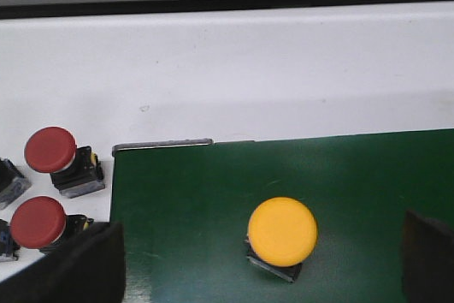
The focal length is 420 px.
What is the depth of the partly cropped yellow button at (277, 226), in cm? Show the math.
Physical size ≈ 3.9 cm
Endpoints: (257, 206), (307, 256)
Apparent size = √((307 − 257)² + (256 − 206)²) = 71 px
Depth = focal length × physical size ÷ apparent size = 420 × 3.9 ÷ 71 = 23.1 cm
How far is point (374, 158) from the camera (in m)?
0.322
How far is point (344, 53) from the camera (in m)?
0.443
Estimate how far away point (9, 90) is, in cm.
42.7
